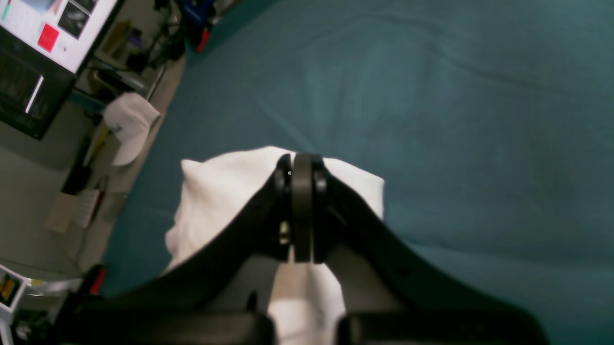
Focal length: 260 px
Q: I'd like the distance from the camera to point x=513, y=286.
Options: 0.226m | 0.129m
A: 0.129m
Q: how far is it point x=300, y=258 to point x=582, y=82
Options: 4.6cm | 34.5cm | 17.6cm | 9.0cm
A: 17.6cm
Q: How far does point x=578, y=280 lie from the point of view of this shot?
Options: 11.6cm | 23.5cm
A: 11.6cm
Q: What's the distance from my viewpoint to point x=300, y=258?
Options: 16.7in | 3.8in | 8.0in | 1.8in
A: 3.8in
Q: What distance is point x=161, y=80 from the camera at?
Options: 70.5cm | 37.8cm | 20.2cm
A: 70.5cm
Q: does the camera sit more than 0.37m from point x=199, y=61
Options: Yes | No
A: Yes
